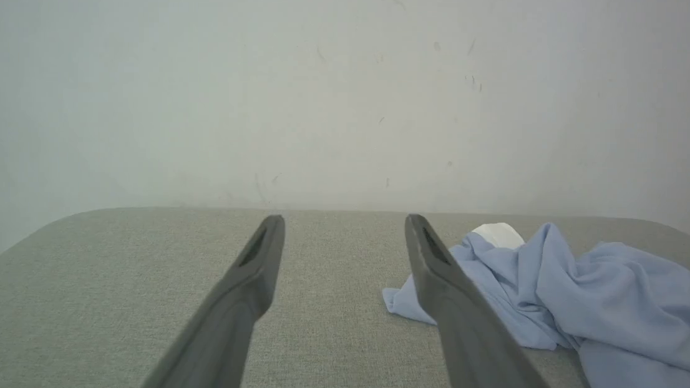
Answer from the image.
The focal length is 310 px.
| the surface at (193,142) behind the surface at (339,17) (depth) | 9 centimetres |
| the surface at (201,115) behind the surface at (157,321) (depth) | 29 centimetres |
| the surface at (584,124) behind the surface at (553,4) (depth) | 11 centimetres |
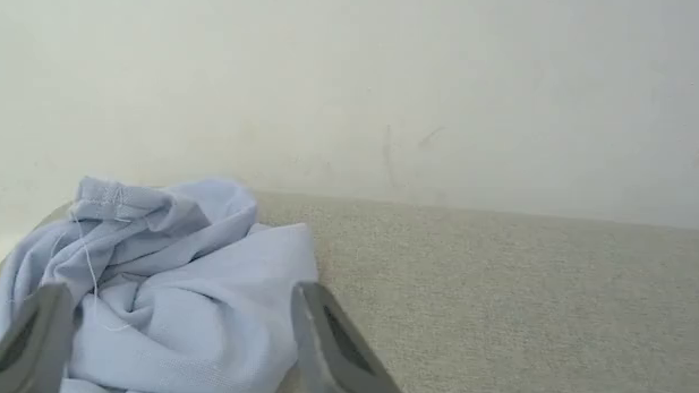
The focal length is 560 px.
| the surface at (658,345) behind the garment at (159,335) (depth) | 9 centimetres |
| the surface at (116,18) behind the surface at (237,190) (depth) | 17 centimetres |
| the surface at (347,206) behind the surface at (99,389) (depth) | 24 centimetres |
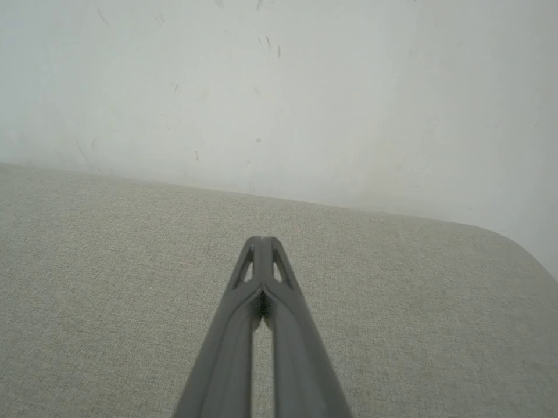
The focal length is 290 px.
| the surface at (134,151) behind the surface at (130,208) (depth) | 22 centimetres |
| the surface at (555,202) behind the surface at (253,38) (depth) | 11 centimetres |
